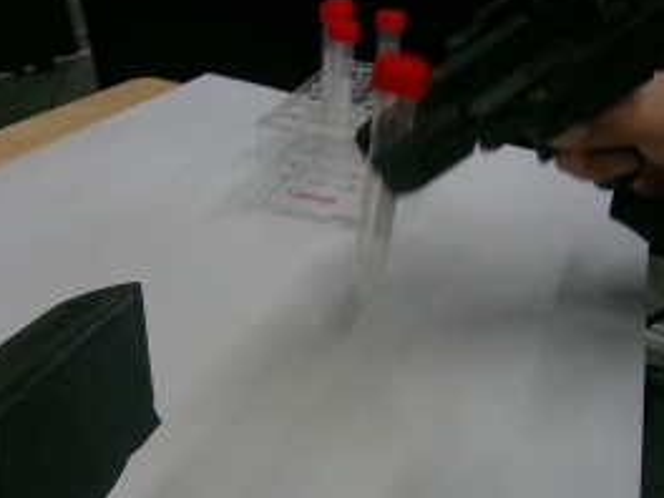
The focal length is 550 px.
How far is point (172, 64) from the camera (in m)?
1.46
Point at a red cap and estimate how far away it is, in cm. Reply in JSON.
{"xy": [401, 69], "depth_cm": 20.7}
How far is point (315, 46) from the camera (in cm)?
119.8
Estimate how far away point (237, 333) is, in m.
0.32
